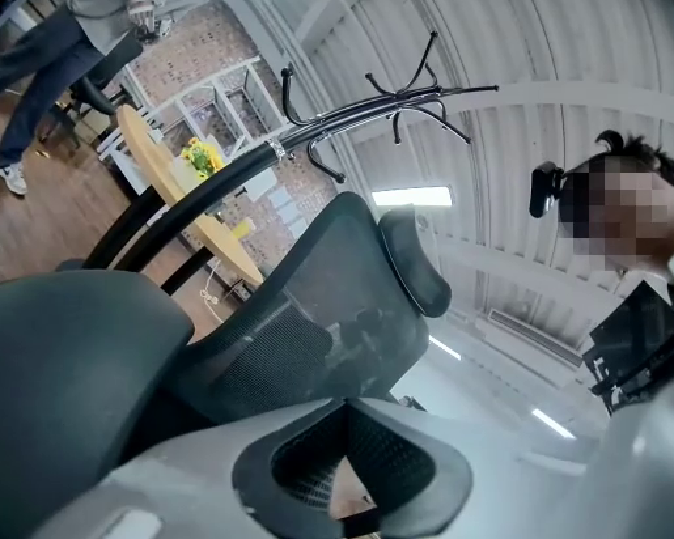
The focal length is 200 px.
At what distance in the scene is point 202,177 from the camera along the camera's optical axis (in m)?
0.492

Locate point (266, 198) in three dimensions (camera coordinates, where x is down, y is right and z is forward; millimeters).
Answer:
(-974, -942, 2555)

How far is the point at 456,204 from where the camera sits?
205.4 centimetres

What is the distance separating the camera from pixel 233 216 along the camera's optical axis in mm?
2387

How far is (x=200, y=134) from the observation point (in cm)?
160.2

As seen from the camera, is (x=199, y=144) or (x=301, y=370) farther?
(x=199, y=144)

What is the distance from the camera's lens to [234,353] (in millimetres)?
278

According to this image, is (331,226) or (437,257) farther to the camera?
(437,257)

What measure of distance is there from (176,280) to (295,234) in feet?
7.014

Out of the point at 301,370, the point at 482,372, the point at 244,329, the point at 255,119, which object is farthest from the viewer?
the point at 482,372

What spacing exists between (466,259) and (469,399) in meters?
2.573

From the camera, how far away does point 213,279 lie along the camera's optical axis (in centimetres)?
227.7

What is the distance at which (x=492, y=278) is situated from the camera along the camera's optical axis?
2079 mm

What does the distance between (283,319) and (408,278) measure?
344 mm

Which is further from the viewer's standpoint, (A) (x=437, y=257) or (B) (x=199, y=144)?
(A) (x=437, y=257)

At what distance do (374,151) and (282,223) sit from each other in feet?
5.146

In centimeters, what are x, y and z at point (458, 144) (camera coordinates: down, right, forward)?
(-127.0, 117.8, 164.2)

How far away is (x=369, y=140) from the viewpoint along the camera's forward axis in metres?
2.358

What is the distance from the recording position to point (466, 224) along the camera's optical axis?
2.071 meters

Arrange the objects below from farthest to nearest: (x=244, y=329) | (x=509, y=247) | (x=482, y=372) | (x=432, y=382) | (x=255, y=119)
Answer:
(x=432, y=382), (x=482, y=372), (x=255, y=119), (x=509, y=247), (x=244, y=329)

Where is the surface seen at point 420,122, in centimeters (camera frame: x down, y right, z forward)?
(-159.7, 87.0, 180.8)

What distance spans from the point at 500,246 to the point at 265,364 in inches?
97.43

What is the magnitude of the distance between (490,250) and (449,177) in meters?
0.935
